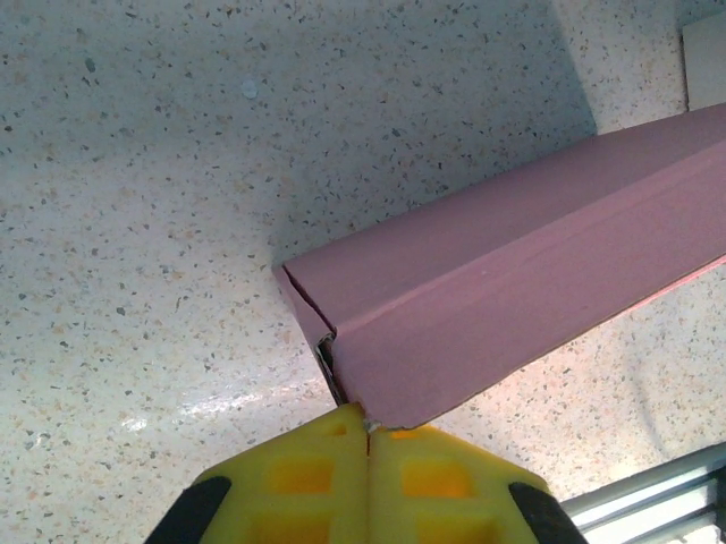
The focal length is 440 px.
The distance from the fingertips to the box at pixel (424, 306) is 3.0 centimetres.
